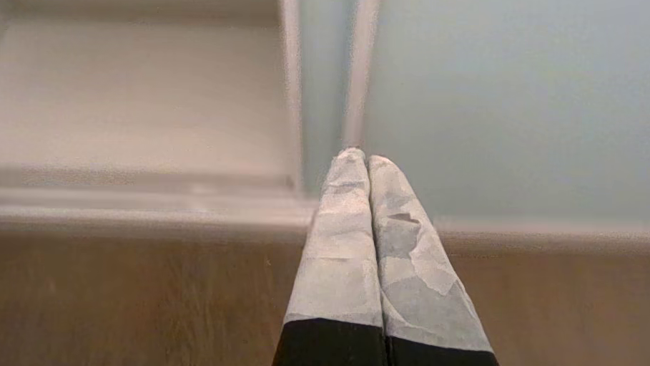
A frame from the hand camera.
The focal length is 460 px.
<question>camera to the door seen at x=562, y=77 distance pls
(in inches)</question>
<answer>Close to 22.2 in.</answer>
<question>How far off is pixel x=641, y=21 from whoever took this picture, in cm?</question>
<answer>About 49.6 cm from the camera.</answer>
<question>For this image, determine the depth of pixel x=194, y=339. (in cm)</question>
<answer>Roughly 84.1 cm from the viewpoint.</answer>
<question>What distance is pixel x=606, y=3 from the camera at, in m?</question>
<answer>It's roughly 0.476 m from the lens.</answer>
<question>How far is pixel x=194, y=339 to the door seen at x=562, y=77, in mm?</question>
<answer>I get 738 mm.</answer>
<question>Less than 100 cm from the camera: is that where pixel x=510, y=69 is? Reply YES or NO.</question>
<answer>YES.</answer>
